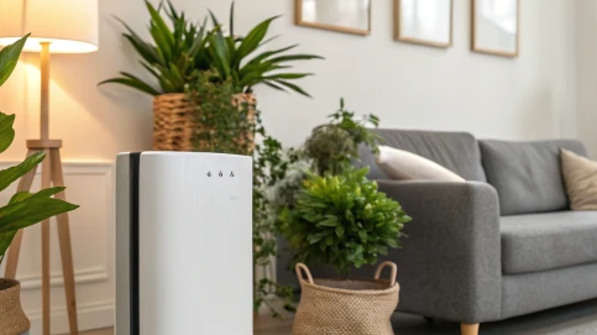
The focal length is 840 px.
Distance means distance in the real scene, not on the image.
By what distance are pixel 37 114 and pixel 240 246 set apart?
1358mm

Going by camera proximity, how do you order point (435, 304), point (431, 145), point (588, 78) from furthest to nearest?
point (588, 78) > point (431, 145) > point (435, 304)

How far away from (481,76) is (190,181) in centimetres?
324

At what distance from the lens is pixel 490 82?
4.94 meters

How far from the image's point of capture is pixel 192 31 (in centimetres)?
307

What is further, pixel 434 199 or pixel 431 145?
pixel 431 145

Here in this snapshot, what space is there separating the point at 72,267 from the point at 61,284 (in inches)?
12.0

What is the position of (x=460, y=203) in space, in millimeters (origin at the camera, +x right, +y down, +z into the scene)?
(541, 120, 2805)

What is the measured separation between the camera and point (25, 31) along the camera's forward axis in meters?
2.70

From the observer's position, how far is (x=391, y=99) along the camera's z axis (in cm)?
431

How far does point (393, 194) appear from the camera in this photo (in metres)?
3.04

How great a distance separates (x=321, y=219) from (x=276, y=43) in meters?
1.30

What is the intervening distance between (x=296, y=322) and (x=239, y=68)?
103cm

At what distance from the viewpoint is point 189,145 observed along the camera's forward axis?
2960 millimetres

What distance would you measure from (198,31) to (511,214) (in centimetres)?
175

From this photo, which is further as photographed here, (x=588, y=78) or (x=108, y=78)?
(x=588, y=78)

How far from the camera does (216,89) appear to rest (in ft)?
9.51

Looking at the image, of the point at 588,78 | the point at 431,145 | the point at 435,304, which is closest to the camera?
the point at 435,304

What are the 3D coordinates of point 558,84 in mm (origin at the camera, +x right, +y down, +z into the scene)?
(1692, -539, 5487)

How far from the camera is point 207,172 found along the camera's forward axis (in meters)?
2.00

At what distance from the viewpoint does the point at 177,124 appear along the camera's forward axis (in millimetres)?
3011

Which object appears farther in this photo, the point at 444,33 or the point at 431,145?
the point at 444,33

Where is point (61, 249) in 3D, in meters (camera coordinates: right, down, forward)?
(-0.79, 0.27, 2.81)
